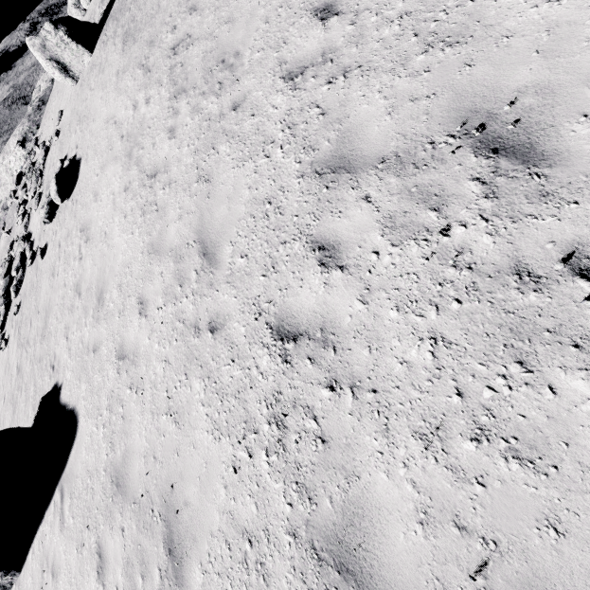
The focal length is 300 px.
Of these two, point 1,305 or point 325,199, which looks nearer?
point 325,199

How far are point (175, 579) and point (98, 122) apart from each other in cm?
1404

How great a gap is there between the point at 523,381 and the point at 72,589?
24.9ft

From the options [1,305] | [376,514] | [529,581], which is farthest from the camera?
[1,305]

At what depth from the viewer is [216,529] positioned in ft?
11.6

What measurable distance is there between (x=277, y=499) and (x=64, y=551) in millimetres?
5444

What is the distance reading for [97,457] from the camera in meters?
5.64

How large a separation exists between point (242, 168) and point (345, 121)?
1872 millimetres

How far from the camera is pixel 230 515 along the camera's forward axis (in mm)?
3472

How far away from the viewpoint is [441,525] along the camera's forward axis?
2.34 metres

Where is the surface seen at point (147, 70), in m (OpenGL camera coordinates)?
(-4.54, 6.91, -9.39)

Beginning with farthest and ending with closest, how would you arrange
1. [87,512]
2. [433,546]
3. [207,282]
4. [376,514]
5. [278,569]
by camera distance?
[87,512] > [207,282] > [278,569] > [376,514] > [433,546]

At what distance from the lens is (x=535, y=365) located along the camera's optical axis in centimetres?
228

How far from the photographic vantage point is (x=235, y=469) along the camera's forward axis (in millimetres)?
3560

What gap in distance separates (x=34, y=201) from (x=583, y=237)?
22692 millimetres

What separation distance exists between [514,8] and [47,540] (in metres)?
11.3

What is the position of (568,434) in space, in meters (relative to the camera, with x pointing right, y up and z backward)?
(1.90, -0.97, -2.09)

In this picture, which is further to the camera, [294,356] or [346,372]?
[294,356]

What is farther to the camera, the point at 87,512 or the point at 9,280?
the point at 9,280

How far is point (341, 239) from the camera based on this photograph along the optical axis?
355cm

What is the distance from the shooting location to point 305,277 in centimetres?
371

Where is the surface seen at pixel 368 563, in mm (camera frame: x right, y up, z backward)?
(627, -2270, -2547)

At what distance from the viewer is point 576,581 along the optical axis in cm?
190
